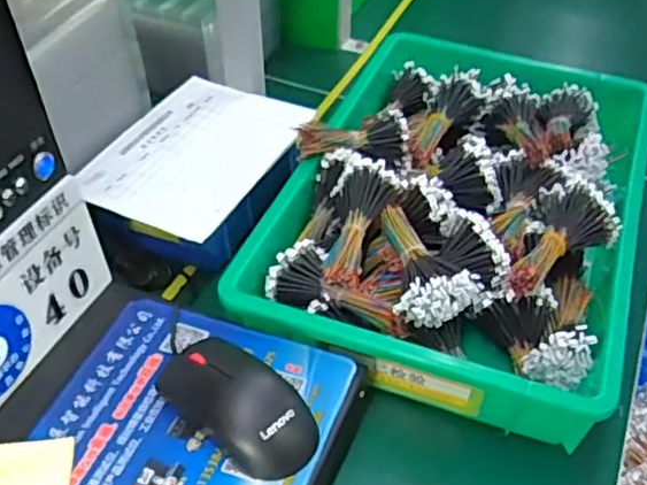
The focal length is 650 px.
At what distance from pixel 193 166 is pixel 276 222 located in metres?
0.121

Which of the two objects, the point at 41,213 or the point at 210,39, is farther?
the point at 210,39

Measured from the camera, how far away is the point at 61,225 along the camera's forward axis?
44.9cm

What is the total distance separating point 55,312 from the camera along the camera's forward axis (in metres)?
0.462

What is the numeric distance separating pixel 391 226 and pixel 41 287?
0.261m

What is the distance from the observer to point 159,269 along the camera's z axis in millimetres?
585

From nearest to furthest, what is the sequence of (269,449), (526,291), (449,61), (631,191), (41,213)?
1. (269,449)
2. (41,213)
3. (526,291)
4. (631,191)
5. (449,61)

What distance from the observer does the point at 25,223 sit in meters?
0.421

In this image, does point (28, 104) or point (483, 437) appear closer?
point (28, 104)

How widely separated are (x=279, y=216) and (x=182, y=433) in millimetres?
214

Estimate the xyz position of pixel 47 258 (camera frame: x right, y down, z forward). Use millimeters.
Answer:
(-183, 13, 445)

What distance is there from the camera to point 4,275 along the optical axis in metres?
0.413

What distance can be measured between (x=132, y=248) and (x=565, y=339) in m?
0.369

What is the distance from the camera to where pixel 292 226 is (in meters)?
0.577

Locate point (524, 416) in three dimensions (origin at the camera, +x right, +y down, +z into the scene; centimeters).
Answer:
(14.3, 12.4, 44.5)

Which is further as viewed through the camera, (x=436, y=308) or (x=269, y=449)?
(x=436, y=308)

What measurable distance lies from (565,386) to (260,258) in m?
0.256

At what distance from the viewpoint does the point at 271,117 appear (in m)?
0.680

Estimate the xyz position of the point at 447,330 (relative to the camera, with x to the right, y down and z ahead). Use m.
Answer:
(0.095, 0.068, 0.488)

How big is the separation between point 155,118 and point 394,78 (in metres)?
0.258

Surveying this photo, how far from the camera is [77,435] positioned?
1.350 feet

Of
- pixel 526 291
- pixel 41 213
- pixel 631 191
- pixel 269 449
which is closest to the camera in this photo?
pixel 269 449

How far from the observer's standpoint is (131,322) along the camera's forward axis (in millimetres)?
482
